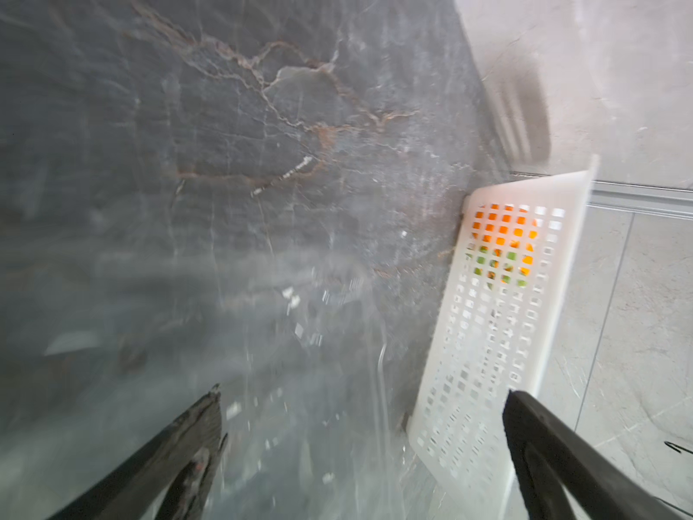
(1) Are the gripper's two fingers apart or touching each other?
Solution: Apart
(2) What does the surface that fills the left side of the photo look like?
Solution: It is a dark grey, shiny, marble-like surface with brownish and pale veins.
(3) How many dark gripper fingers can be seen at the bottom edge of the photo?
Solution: There are two dark gripper fingers.
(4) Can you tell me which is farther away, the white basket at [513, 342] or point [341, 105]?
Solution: white basket at [513, 342]
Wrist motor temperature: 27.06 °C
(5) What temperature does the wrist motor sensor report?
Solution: The wrist motor sensor reports 27.06 °C.
